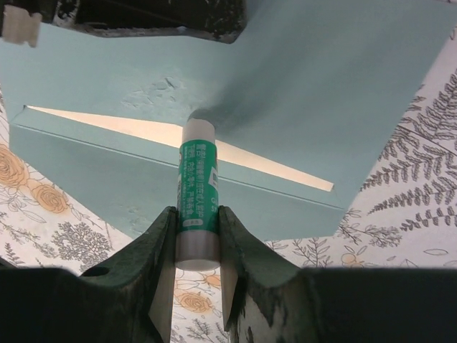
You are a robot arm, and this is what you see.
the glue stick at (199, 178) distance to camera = 143 millimeters.
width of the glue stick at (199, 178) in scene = 18 millimeters.
